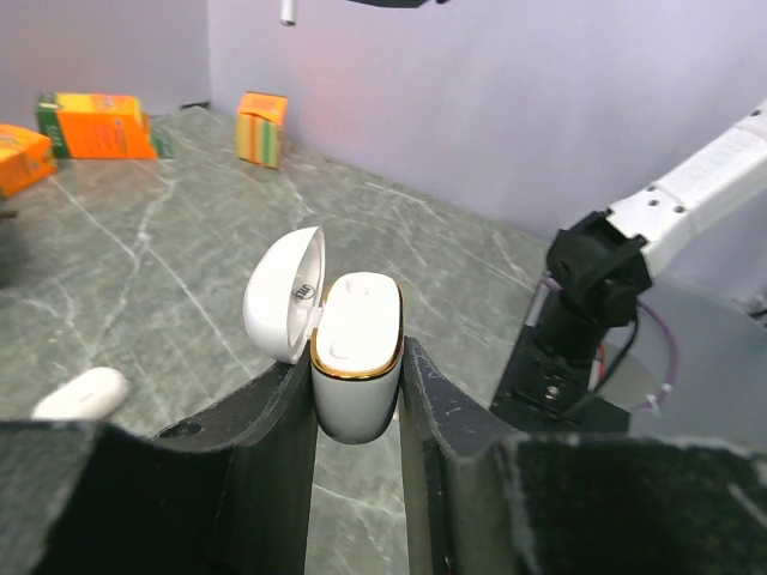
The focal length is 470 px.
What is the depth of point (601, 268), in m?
0.401
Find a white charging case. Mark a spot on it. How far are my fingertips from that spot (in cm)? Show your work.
Where the fingertips would meet: at (363, 346), depth ~ 14.9 cm
White charging case: at (355, 328), depth ~ 11.9 cm
Forward = object depth - fingertip depth = 11.9 - 14.9 = -3.0 cm
Right of the fingertips ~ -0.1 cm
Down from the fingertips ~ -0.8 cm
Straight-line distance = sqrt(forward**2 + right**2 + down**2) = sqrt((-3.0)**2 + (-0.1)**2 + (-0.8)**2) = 3.1 cm
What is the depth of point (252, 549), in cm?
7.0
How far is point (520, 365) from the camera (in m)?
0.473
